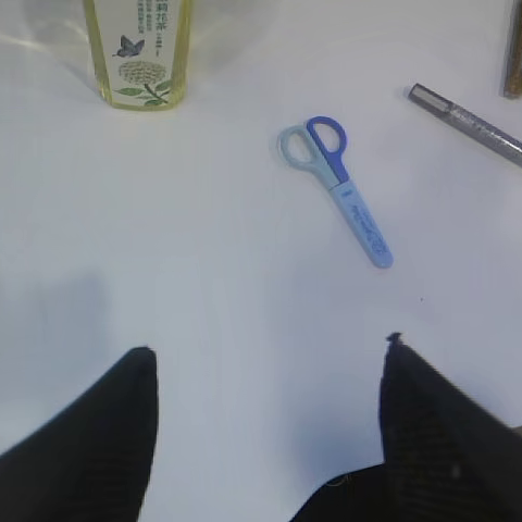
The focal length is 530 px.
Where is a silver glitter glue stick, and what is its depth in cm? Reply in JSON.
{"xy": [445, 109], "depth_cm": 41.8}
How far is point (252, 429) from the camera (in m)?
0.34
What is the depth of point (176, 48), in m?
0.32
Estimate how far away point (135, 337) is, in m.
0.34
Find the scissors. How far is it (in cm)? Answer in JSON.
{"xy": [326, 163], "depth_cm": 38.9}
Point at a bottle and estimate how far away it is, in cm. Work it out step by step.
Position in the image: (140, 37)
Opposite edges: (92, 55), (187, 55)
Span in pixels = 187 − 92 = 95 px
Physical span ≈ 5.6 cm
Distance from the camera = focal length × physical span / span in pixels = 530 × 5.6 / 95 = 31.2 cm
